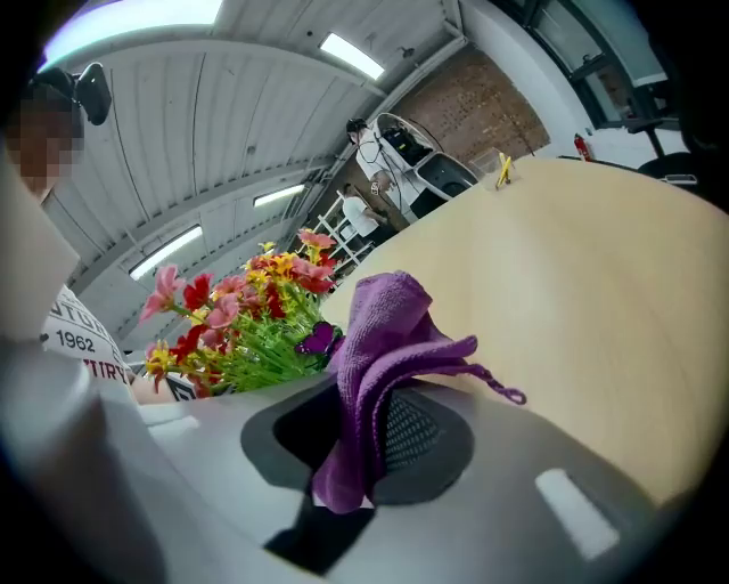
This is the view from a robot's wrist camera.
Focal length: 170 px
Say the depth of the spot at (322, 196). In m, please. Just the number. 4.67
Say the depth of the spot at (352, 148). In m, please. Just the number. 3.25
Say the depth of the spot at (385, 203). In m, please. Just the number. 3.95
